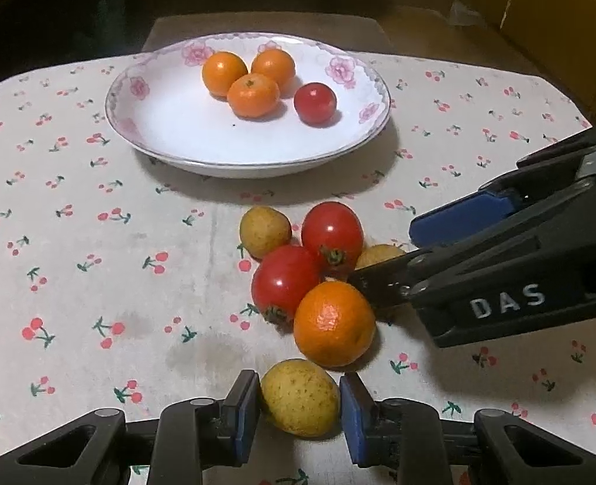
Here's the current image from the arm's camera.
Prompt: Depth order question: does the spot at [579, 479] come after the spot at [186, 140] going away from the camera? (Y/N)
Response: N

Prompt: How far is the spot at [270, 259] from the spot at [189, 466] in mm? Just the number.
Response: 120

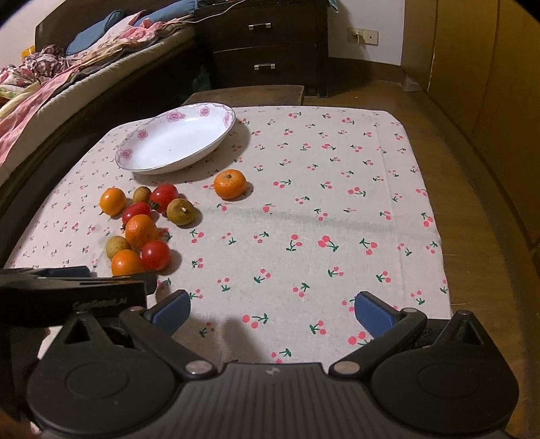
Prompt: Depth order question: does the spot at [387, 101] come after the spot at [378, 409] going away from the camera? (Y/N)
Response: Y

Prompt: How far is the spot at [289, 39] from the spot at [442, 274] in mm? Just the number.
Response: 1051

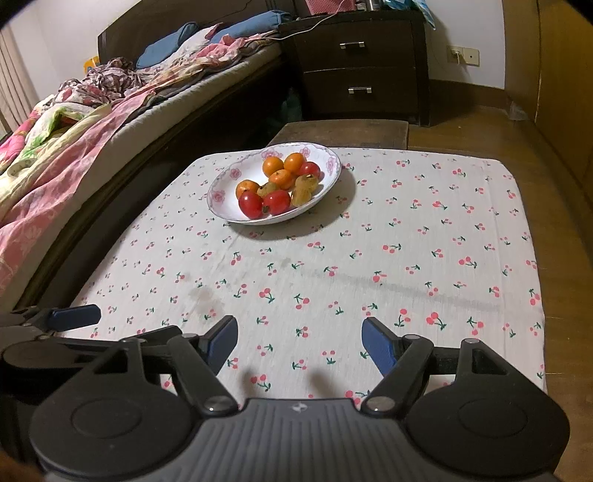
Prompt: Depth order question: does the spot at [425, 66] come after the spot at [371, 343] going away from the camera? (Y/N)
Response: Y

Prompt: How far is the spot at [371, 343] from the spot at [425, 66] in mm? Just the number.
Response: 1073

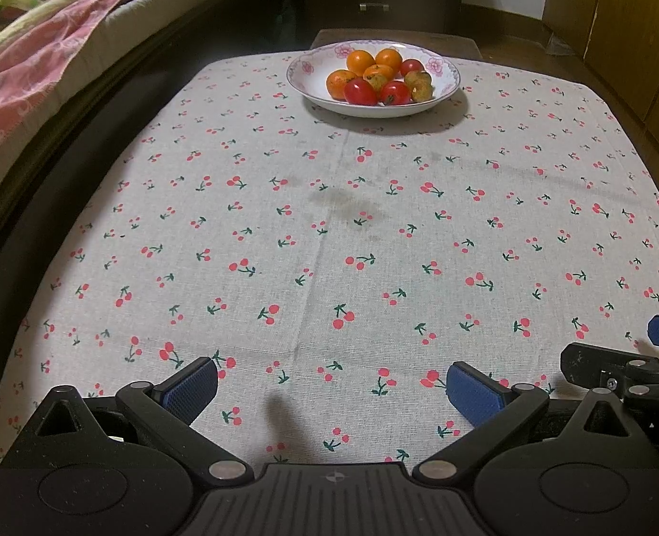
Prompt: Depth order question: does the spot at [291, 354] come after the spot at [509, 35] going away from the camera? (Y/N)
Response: N

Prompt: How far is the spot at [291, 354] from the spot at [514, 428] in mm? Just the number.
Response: 148

